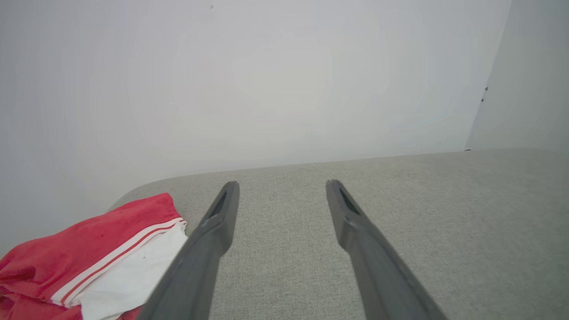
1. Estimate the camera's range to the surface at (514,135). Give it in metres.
0.763
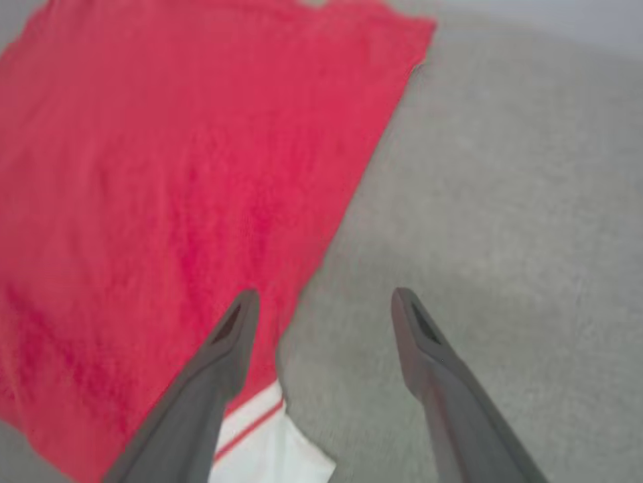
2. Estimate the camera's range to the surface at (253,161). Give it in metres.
0.217
